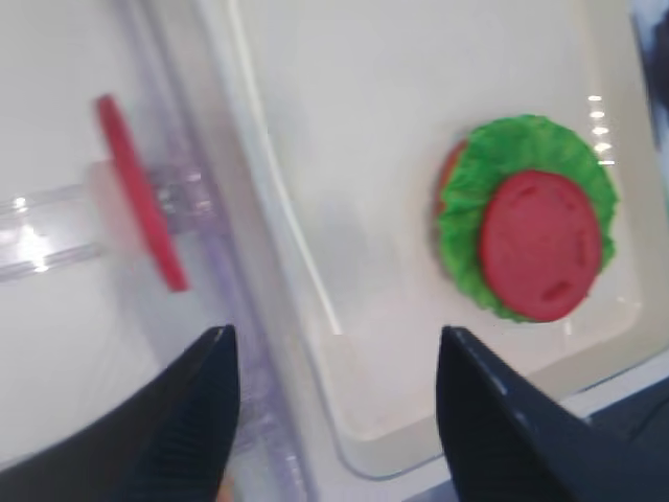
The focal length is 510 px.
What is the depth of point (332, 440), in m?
0.287
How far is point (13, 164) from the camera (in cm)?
22.6
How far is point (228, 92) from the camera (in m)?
0.253
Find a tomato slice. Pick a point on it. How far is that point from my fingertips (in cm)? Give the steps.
Where the fingertips would meet: pixel (340, 346), depth ≈ 12.1 cm
Tomato slice: pixel (539, 237), depth ≈ 28.5 cm
Forward = object depth − fingertip depth = 28.5 − 12.1 = 16.4 cm
Right of the fingertips ≈ 11.2 cm
Down from the fingertips ≈ -2.2 cm
Distance = √(forward² + right² + down²) = √(16.4² + 11.2² + (-2.2)²) = 20.0 cm
